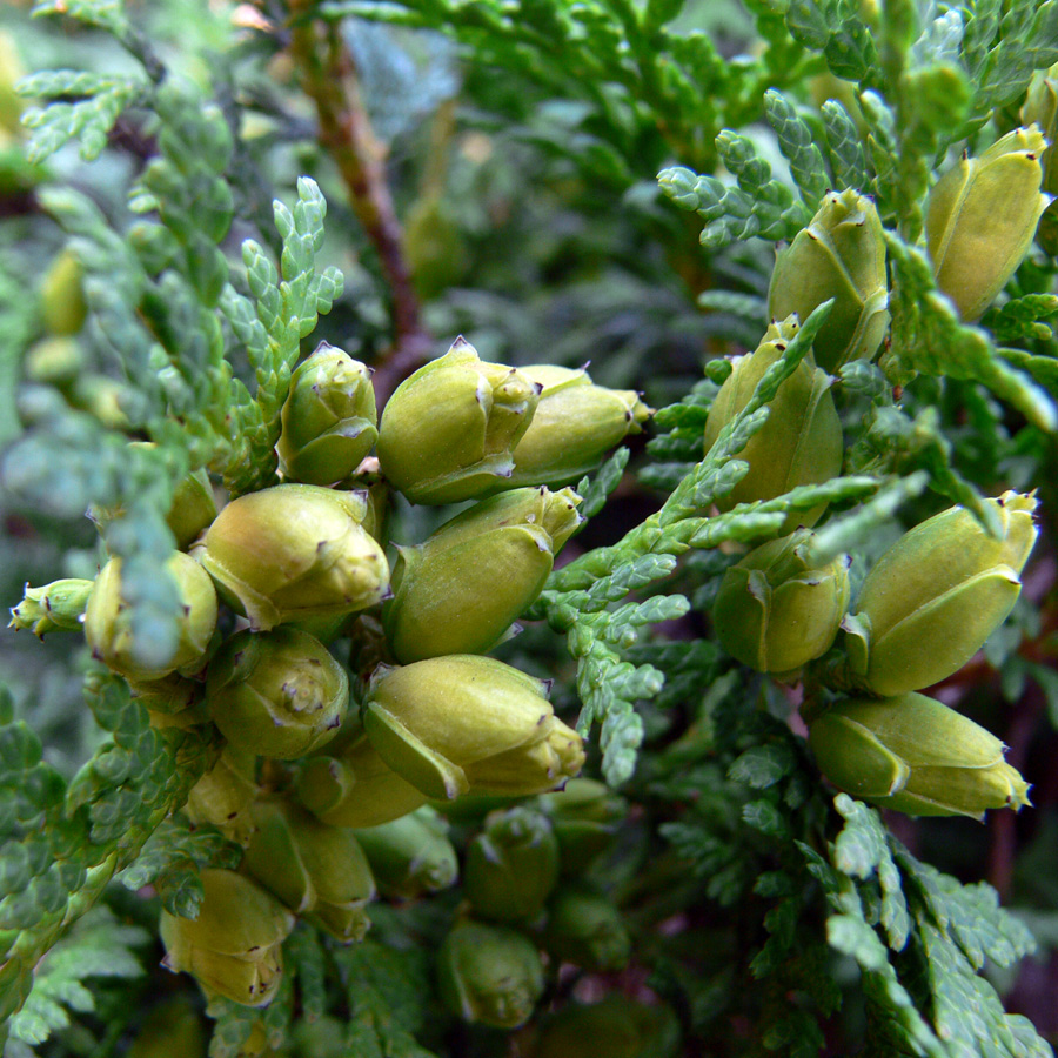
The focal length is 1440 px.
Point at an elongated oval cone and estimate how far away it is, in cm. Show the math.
Location: (915, 758)
Endpoints: (809, 728), (1028, 789)
Span in the image = √((1028 − 809)² + (789 − 728)²) = 227 px
Physical span ≈ 1.0 cm
Depth = focal length × physical span / span in the image = 1440 × 1.0 / 227 = 6.3 cm
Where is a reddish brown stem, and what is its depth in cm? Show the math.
Location: (361, 180)
Endpoints: (305, 0), (414, 367)
Span in the image = √((414 − 305)² + (367 − 0)²) = 383 px
Physical span ≈ 2.7 cm
Depth = focal length × physical span / span in the image = 1440 × 2.7 / 383 = 10.2 cm
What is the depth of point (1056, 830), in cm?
10.4
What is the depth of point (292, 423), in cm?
6.6
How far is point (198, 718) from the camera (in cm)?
6.7
